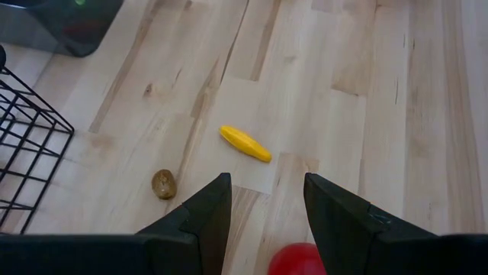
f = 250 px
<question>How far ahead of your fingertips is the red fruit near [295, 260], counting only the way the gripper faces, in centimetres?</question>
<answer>Roughly 5 cm.</answer>
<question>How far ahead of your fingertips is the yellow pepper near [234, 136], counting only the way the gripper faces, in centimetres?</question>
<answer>Roughly 15 cm.</answer>
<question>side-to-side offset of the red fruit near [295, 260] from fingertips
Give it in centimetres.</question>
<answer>Roughly 3 cm right.</answer>
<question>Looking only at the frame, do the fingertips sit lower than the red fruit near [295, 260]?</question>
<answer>No.</answer>
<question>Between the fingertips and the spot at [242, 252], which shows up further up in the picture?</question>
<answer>In the picture, the fingertips appear further up.</answer>
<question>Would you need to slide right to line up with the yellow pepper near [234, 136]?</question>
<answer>No.</answer>
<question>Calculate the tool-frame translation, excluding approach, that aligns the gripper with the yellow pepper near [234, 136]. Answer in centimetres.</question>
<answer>You'd move 2 cm left and 3 cm down.</answer>
